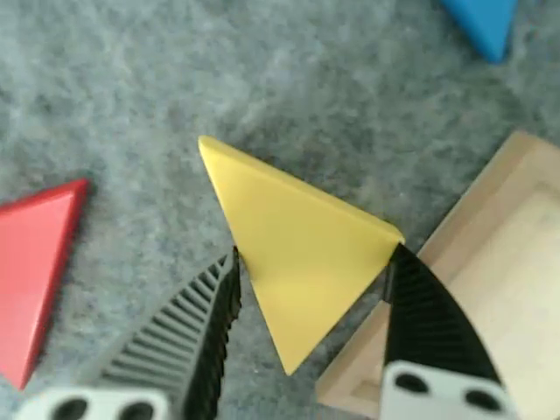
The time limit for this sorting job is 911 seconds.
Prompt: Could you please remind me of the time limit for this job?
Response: The time limit for this job is 911 seconds.

Prompt: Depth reading at pixel (525,289)?
Response: It's 13.9 cm away.

Prompt: I need to know if the yellow triangle located at (302,232) is closer than 20 cm to the camera.
Response: yes

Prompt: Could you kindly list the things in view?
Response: In view are a yellow triangle, a red triangular piece, part of a blue piece, part of a light wooden object and two dark gripper fingers, all over a grey surface.

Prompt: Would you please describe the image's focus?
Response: Slightly soft and blurry

Prompt: How far is pixel (463,43) from where the picture was taken?
Response: 10.3 cm from the camera.

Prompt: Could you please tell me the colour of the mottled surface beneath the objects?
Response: The surface is a mottled grey.

Prompt: I need to know: is the red triangle located at (38,263) over 9.4 cm from the camera?
Response: yes

